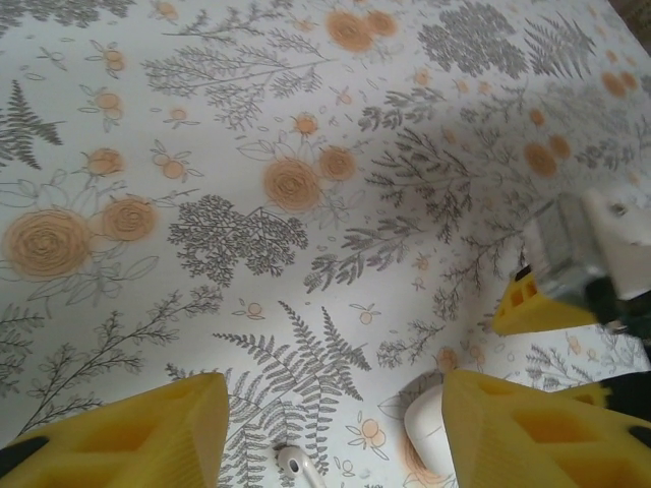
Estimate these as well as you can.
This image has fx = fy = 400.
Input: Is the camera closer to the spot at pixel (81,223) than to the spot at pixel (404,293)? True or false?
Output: True.
